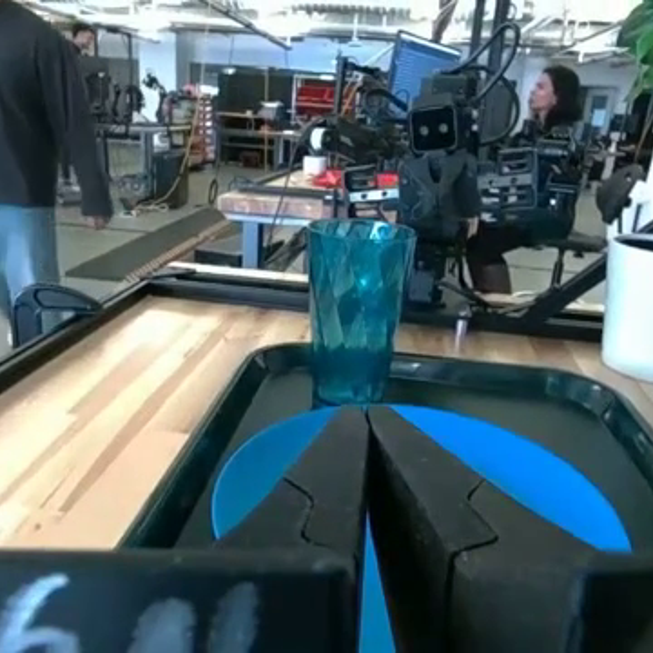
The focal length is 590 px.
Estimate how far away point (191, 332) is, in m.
0.68
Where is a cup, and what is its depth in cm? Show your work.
Position in the image: (358, 247)
Endpoints: (311, 312), (399, 312)
Apparent size = 399 - 311 = 88 px
Real size ~ 7.8 cm
Distance = focal length * real size / apparent size = 590 * 7.8 / 88 = 52.3 cm
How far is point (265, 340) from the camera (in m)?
0.68
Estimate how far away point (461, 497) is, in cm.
7.0
